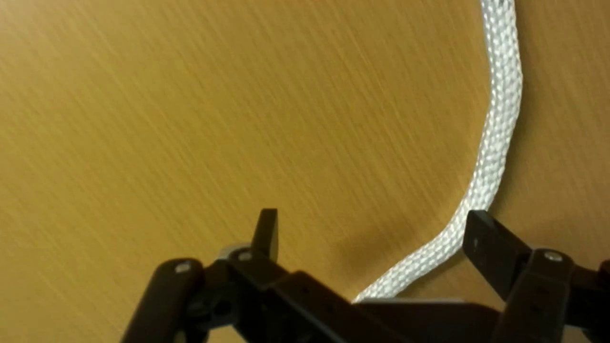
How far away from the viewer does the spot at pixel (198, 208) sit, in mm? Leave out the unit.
202
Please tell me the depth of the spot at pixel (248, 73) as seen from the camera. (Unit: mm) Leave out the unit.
181
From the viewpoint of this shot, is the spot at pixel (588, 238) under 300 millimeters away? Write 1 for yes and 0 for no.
1
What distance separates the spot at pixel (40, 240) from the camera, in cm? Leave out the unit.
21.2
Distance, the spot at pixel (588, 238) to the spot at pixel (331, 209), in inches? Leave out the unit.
5.8
